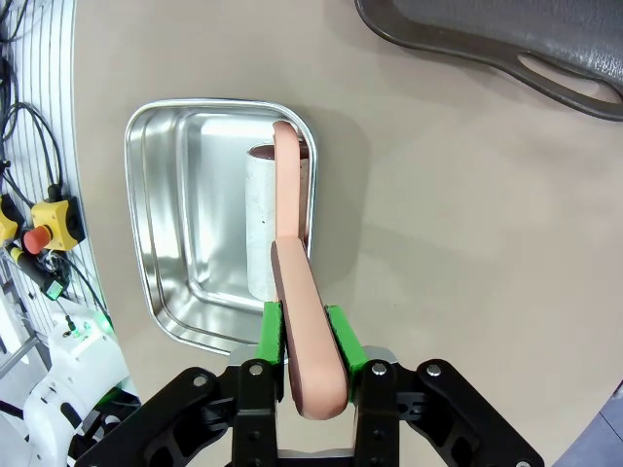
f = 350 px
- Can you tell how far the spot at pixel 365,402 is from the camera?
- 9.2 cm.
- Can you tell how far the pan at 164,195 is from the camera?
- 25.5 cm.
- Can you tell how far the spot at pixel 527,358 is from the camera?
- 26.9 cm.
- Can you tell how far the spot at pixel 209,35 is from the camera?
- 21.7 cm.
